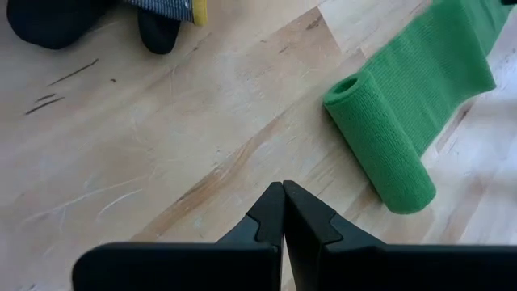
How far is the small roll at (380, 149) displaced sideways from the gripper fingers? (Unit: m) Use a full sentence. The left/right gap between the gripper fingers and the small roll at (380, 149) measures 0.071 m to the right.
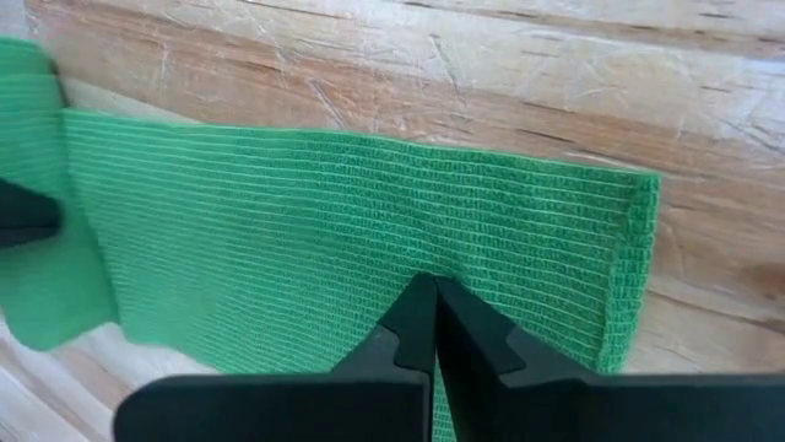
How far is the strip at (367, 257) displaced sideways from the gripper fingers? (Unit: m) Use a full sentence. The left/right gap between the gripper fingers and the strip at (367, 257) measures 0.019 m to the left.
